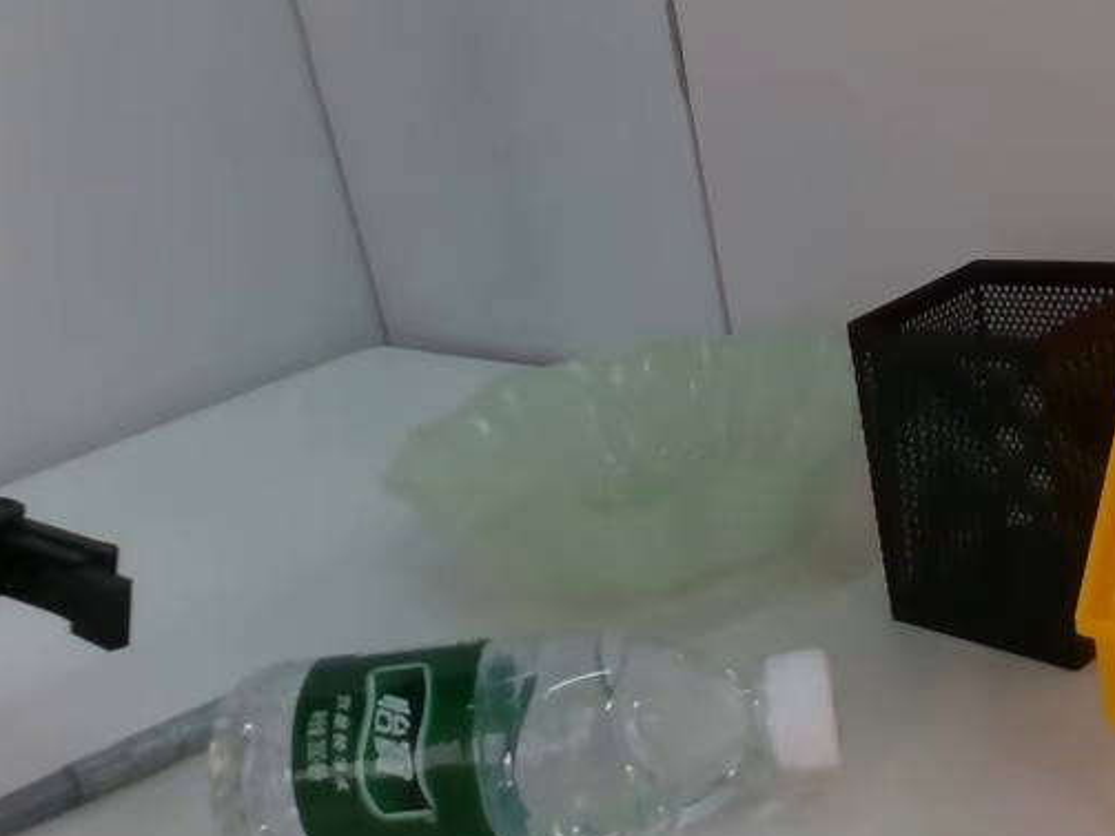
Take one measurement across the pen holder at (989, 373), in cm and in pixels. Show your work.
Physical size ≈ 12.9 cm
Edges: (938, 631), (1024, 261)
Apparent size = √((1024 − 938)² + (631 − 261)²) = 380 px
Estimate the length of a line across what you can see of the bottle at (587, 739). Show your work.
Physical size ≈ 17.5 cm
Edges: (212, 771), (835, 718)
Apparent size = √((835 − 212)² + (771 − 718)²) = 625 px
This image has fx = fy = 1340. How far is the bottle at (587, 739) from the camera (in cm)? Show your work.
Distance = focal length × physical size / apparent size = 1340 × 17.5 / 625 = 37.5 cm
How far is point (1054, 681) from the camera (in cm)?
41.4
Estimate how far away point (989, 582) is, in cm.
42.8
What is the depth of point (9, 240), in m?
0.878
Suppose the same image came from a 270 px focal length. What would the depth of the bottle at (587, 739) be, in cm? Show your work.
Distance = focal length × physical size / apparent size = 270 × 17.5 / 625 = 7.6 cm
